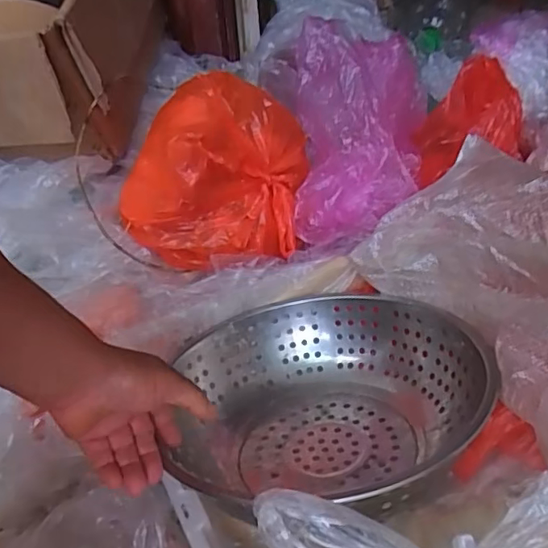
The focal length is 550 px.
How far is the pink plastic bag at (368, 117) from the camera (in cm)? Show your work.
Edge pixels: (329, 20), (329, 243)
Real size ≈ 30.6 cm
Apparent size = 243 - 20 = 223 px
Depth = focal length × real size / apparent size = 550 × 30.6 / 223 = 75.5 cm
